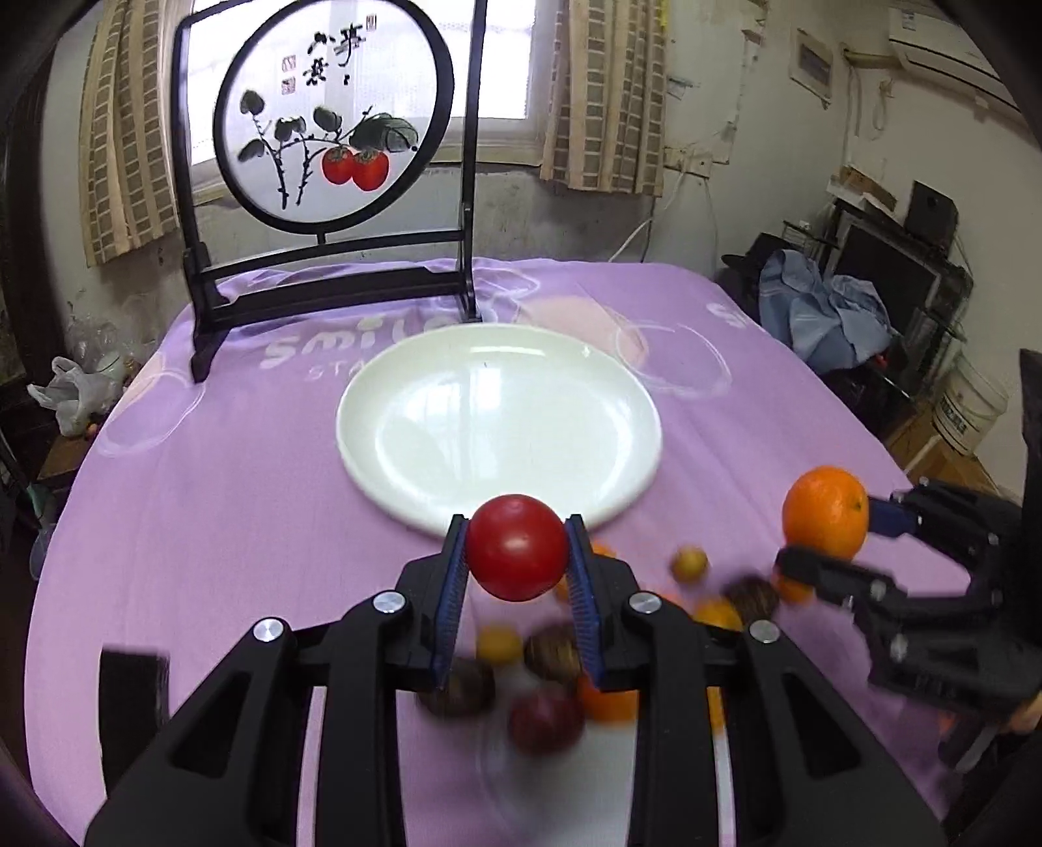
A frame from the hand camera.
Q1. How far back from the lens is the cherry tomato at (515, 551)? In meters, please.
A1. 0.101 m

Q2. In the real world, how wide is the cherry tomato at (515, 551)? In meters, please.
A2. 0.028 m

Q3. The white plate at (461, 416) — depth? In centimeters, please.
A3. 34.1 cm

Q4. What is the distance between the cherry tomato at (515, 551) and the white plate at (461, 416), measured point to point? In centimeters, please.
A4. 24.8 cm

